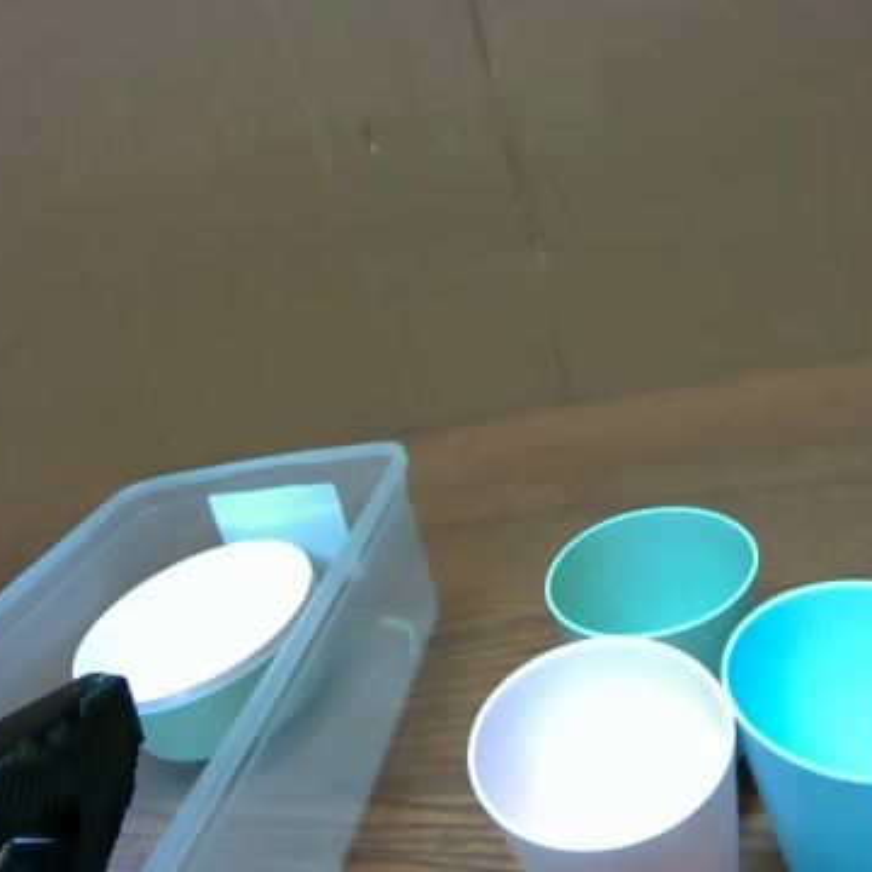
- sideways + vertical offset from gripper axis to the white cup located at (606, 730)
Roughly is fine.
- The sideways and vertical offset from the gripper's axis to the white cup located at (606, 730) is 3 centimetres to the right and 11 centimetres down.
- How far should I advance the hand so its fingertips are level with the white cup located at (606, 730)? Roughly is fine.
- 11 centimetres forward.
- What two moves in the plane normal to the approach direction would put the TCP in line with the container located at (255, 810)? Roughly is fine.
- Roughly 8 centimetres to the left and 14 centimetres down.
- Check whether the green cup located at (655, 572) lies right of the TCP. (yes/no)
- Yes
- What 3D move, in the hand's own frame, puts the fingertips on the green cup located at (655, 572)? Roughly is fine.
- The fingertips will meet the green cup located at (655, 572) after a gripper-frame move of 6 centimetres to the right, 12 centimetres down and 20 centimetres forward.
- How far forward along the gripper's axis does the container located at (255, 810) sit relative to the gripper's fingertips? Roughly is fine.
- Approximately 10 centimetres.
